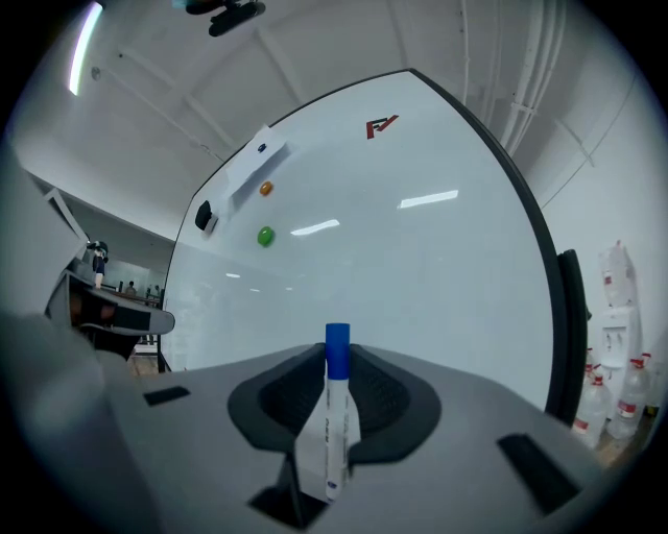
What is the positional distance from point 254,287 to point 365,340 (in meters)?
0.178

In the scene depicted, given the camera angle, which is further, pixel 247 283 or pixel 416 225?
pixel 247 283

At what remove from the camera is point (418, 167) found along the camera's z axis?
0.526 ft

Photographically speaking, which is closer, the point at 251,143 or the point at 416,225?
the point at 416,225

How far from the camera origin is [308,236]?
0.657 ft

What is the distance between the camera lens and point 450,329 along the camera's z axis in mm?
110

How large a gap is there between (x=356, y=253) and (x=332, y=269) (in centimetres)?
3.1

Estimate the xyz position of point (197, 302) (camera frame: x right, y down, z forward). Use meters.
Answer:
(-0.343, 0.090, 0.307)

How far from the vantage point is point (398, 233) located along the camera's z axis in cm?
15.2

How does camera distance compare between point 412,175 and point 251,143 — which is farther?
point 251,143

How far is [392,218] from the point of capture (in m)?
0.158

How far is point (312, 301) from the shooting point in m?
0.172

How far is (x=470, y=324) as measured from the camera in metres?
0.104

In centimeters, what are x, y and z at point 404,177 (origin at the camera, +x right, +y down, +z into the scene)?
(7.8, -10.5, 16.4)

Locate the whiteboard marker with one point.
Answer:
(332, 418)

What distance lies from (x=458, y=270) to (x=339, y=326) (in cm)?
11.2

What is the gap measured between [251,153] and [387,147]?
458 mm

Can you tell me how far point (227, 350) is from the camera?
217 millimetres
